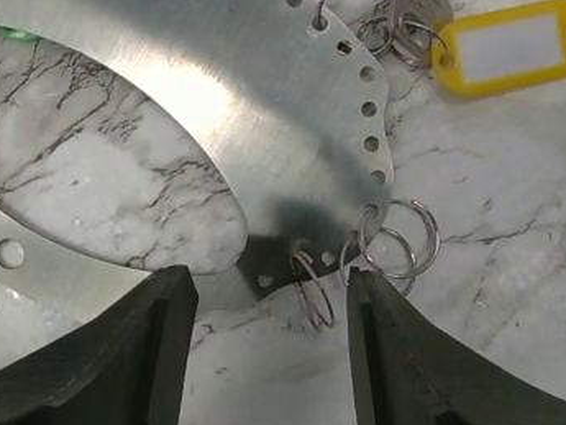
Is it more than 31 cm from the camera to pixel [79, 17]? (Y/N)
N
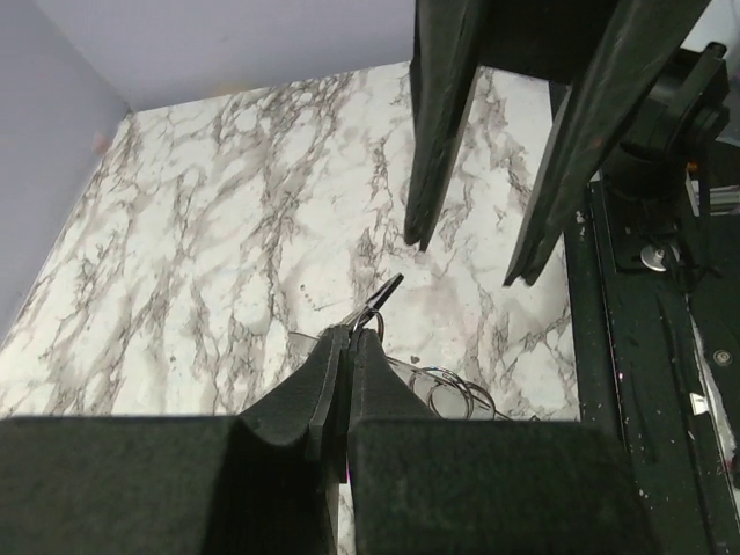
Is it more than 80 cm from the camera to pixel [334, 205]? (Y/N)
N
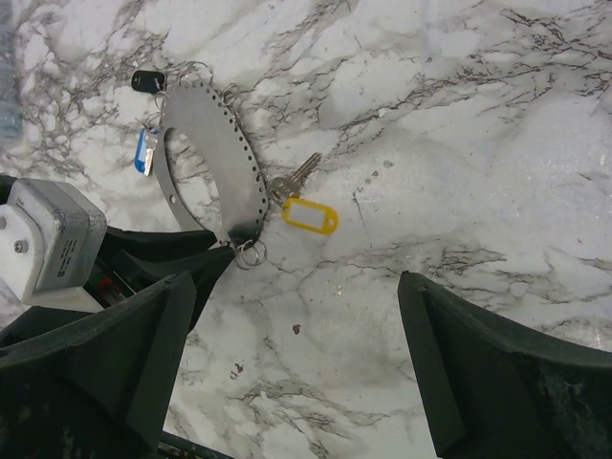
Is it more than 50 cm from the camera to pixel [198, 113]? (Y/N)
N
